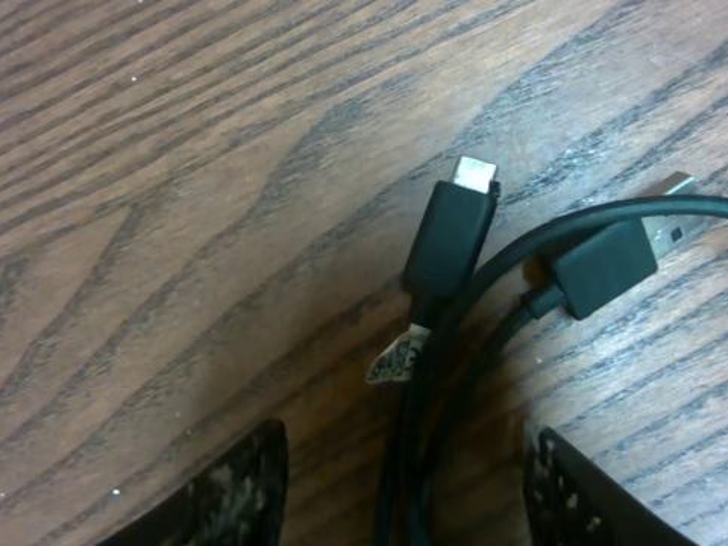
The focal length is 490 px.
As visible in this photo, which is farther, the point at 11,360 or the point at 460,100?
the point at 11,360

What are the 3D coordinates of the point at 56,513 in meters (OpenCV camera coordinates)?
(-0.068, 0.053, 0.115)

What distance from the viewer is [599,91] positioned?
0.092 metres

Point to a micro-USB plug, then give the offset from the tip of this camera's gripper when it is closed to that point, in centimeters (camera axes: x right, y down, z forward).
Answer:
(449, 240), offset (0.8, -4.0, -0.1)

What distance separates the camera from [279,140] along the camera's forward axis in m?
0.106

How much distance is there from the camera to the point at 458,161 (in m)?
0.098

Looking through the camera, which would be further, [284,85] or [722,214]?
[284,85]

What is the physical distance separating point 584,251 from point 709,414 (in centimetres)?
4.0

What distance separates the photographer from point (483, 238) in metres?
0.094

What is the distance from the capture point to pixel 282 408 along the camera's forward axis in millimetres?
105

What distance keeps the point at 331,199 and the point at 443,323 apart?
34mm

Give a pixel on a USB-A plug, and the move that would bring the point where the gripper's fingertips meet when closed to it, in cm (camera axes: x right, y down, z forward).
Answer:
[611, 263], offset (3.8, -3.6, -0.7)

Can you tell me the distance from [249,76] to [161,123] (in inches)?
0.87

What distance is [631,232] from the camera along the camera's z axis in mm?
87

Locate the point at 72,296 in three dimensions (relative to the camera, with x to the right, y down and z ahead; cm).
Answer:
(-6.4, 0.5, 11.5)

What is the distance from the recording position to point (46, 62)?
117 millimetres

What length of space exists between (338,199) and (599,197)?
0.171 ft

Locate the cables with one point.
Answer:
(411, 457)

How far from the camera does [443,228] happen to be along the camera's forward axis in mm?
94
